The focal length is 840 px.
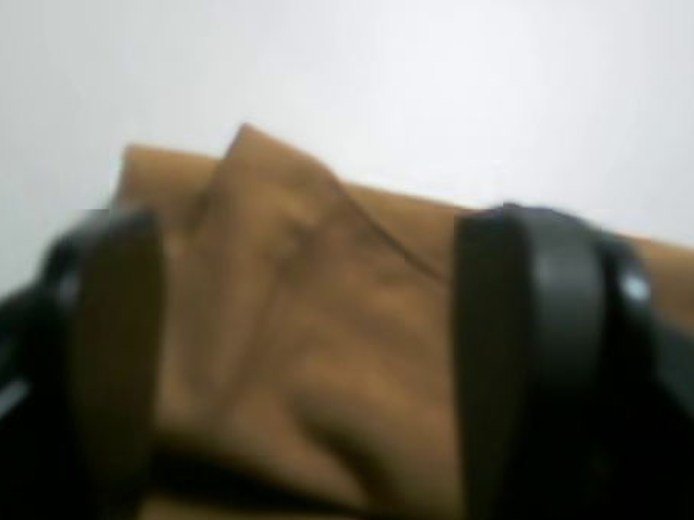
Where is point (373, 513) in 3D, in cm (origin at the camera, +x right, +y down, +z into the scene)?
(0.6, 5.7, 18.6)

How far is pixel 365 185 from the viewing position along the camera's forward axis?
0.707 feet

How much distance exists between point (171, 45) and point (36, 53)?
0.112 ft

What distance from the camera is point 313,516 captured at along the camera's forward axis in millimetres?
186

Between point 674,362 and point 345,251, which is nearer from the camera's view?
point 674,362

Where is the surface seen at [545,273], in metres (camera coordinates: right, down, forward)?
(0.020, 0.002, 0.087)

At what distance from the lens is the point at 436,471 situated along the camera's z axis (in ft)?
0.61

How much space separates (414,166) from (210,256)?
5.9cm

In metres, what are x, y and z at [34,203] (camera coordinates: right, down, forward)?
(-0.075, -0.013, 0.202)

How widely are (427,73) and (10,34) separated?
0.11 metres

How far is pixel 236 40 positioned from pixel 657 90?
0.382 ft

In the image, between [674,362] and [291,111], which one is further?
[291,111]

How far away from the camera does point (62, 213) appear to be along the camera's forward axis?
20.2 centimetres

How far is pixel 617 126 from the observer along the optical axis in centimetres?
23.3

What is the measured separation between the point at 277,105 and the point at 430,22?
0.05 m

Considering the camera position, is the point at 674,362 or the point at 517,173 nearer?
the point at 674,362

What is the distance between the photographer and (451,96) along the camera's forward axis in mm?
228

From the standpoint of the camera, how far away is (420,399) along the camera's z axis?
0.19m

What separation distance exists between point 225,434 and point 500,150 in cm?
10.4

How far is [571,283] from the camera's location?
0.09m

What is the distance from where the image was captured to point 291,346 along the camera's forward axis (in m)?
0.19
